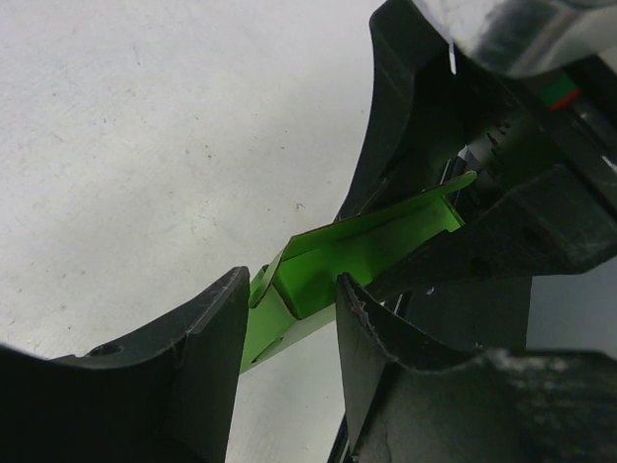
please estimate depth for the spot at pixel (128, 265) 255 millimetres
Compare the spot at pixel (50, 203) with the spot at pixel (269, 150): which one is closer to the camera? the spot at pixel (50, 203)
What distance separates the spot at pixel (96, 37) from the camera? 326 millimetres
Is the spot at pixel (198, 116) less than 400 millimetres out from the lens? yes
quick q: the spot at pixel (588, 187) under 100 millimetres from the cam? yes
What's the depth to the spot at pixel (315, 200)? 348 millimetres
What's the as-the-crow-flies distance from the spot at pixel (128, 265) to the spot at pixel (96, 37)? 209 millimetres
